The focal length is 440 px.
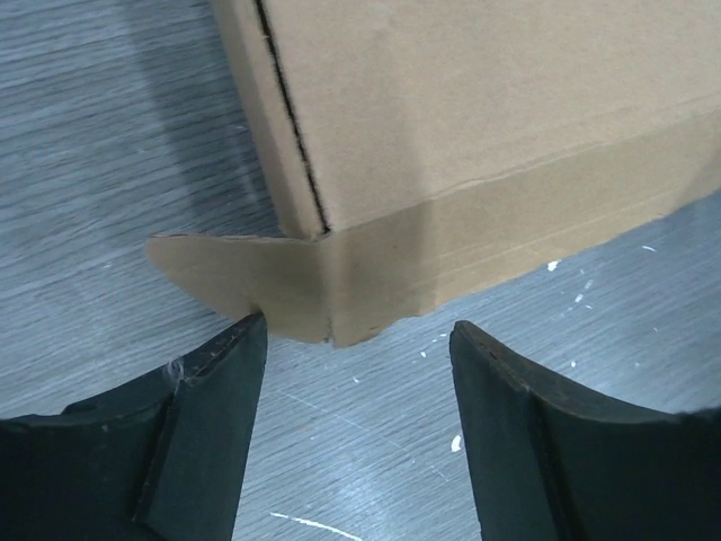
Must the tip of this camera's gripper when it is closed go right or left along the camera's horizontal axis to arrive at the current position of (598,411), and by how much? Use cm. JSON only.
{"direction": "right", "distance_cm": 4.1}

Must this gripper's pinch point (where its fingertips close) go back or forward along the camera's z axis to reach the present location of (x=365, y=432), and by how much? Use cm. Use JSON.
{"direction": "forward", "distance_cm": 5.9}

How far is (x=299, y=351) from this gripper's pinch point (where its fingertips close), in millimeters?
49

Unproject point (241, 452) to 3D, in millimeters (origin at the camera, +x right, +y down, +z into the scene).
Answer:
(-33, 49, 119)

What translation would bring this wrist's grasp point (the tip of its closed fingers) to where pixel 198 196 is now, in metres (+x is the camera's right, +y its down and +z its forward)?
(-0.058, -0.045, 0.013)

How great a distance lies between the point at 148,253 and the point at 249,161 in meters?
0.050

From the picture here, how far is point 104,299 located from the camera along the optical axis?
160mm

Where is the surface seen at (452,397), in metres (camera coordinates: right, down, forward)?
(0.046, 0.062, 0.221)

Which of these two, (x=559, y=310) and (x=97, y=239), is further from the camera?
(x=559, y=310)

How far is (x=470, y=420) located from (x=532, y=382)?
0.038 metres

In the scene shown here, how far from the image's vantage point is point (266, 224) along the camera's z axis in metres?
0.173

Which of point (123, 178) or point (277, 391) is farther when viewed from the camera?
point (277, 391)

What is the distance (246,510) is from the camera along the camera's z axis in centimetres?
19.8

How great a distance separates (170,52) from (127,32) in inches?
0.54

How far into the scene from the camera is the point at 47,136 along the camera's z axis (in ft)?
0.472

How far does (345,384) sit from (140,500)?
13.6cm

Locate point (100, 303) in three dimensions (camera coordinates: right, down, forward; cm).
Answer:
(-9.5, 1.1, 16.0)

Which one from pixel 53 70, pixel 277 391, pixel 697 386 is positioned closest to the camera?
pixel 53 70

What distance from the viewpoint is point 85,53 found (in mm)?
142

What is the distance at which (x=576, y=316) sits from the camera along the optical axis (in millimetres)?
235

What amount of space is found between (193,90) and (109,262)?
0.068 metres

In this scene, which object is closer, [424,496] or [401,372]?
[401,372]

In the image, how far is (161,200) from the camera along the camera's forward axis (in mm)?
159

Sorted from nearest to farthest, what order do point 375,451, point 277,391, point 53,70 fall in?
point 53,70, point 277,391, point 375,451

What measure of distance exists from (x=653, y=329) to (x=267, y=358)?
22.4 cm

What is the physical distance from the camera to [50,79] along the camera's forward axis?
0.462 ft

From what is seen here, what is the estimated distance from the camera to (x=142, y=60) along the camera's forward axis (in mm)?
148
